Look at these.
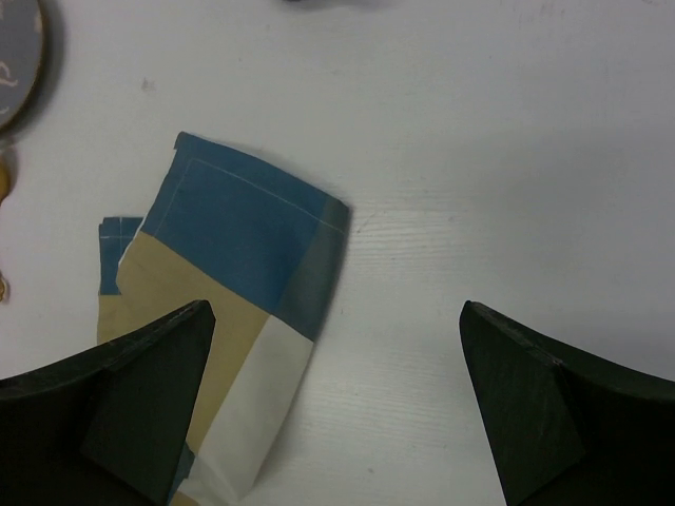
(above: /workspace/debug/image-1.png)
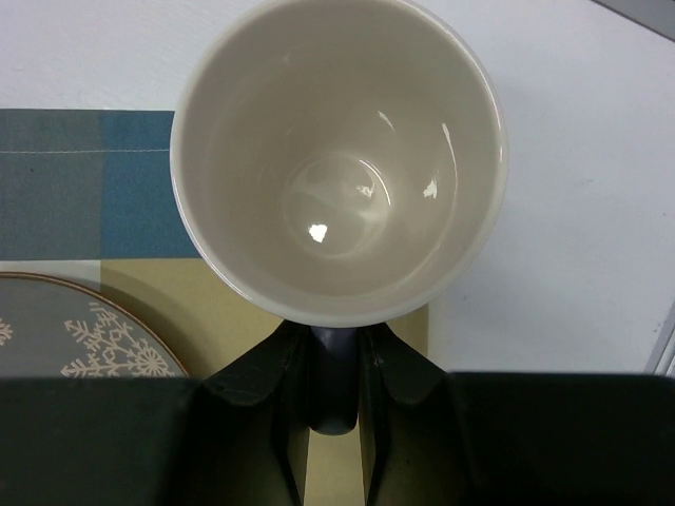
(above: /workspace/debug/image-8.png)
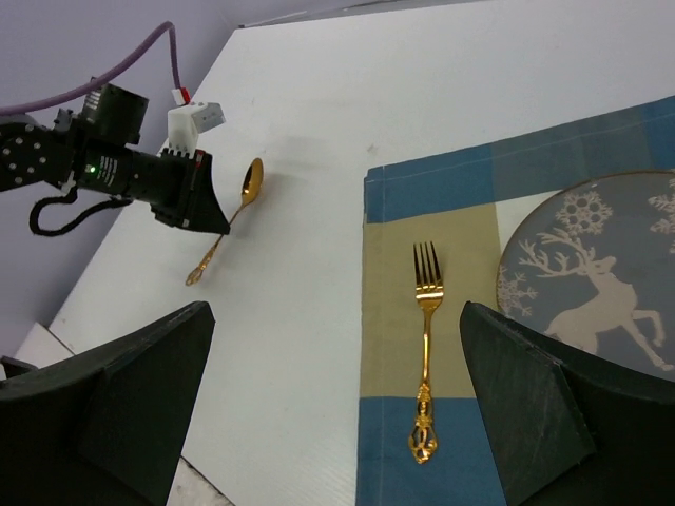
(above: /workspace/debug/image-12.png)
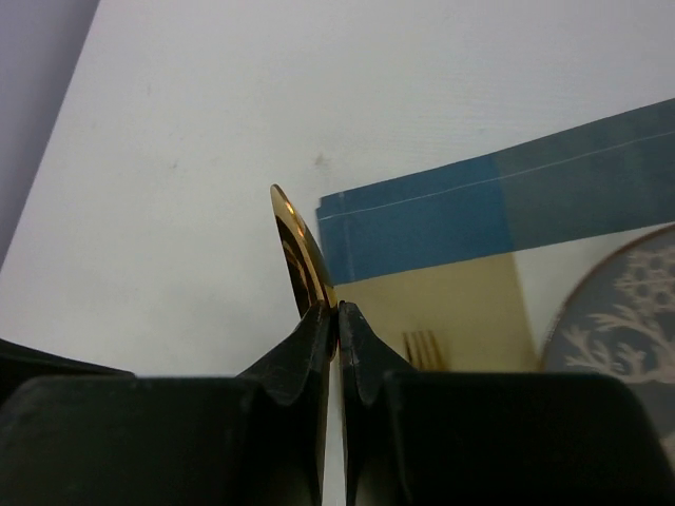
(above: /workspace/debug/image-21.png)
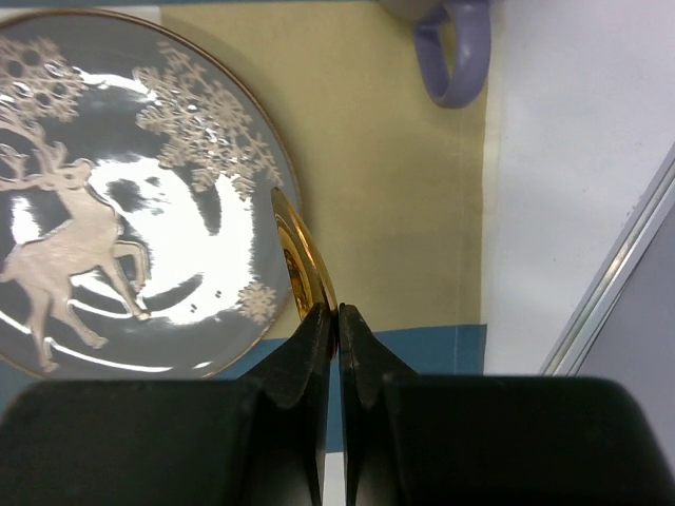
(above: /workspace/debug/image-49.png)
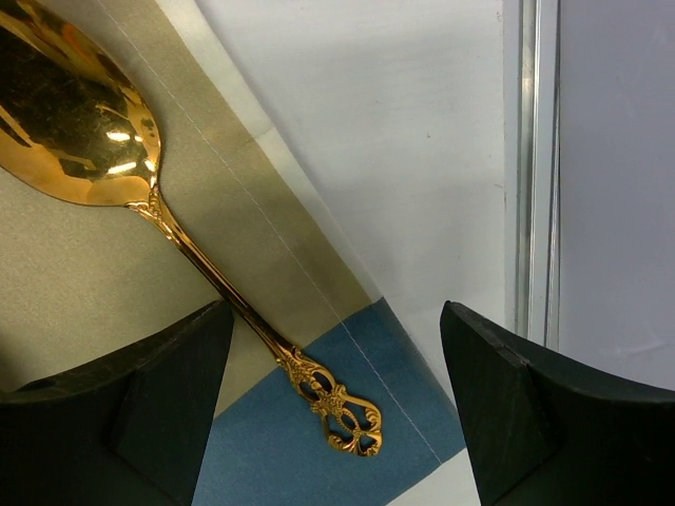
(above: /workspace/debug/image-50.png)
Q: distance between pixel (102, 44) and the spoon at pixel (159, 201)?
4.7 cm

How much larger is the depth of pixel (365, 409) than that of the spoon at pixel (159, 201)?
4.3 cm

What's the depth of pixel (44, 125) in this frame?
10.4 cm

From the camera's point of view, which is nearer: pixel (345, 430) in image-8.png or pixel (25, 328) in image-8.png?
pixel (345, 430) in image-8.png

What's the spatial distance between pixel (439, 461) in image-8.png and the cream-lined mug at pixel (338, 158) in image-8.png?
11.4 cm

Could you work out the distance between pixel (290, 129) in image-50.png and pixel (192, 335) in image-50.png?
7.4 cm

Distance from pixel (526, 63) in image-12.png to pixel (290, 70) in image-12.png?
38.7 cm

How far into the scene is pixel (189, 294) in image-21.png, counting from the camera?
41.5 cm

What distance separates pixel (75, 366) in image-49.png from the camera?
25.5 cm

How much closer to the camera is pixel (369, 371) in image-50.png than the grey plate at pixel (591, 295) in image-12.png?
17.3 cm

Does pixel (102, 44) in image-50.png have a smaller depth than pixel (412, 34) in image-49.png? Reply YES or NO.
YES

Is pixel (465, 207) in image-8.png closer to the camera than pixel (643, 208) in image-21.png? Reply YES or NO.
YES

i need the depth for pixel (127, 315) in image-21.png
44.8 cm

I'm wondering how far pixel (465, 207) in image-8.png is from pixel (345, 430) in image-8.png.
7.1 cm

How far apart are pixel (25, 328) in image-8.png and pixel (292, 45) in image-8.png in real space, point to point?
20.6 cm

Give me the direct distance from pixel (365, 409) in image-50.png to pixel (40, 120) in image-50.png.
14.9 cm

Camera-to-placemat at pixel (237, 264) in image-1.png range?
34.3 cm

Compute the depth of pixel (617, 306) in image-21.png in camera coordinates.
24.6 cm

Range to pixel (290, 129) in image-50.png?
14.0 cm

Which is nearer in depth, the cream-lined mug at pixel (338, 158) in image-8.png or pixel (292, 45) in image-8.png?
pixel (292, 45) in image-8.png

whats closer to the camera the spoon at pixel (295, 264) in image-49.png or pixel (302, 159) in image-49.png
the spoon at pixel (295, 264) in image-49.png

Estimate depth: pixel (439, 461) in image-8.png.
3.8 cm

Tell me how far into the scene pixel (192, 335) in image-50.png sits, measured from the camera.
11.0 cm

